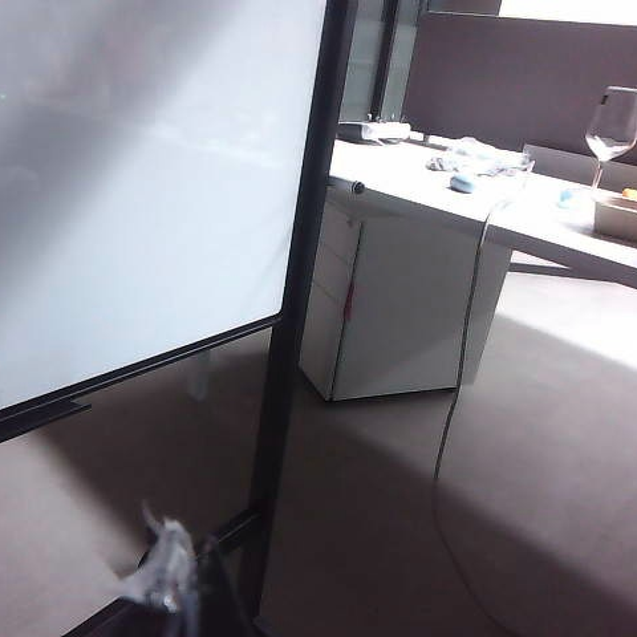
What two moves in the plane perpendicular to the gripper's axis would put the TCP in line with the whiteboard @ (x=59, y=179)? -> left 14.7 centimetres / down 5.5 centimetres
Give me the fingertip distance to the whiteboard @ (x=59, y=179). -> 43.7 centimetres
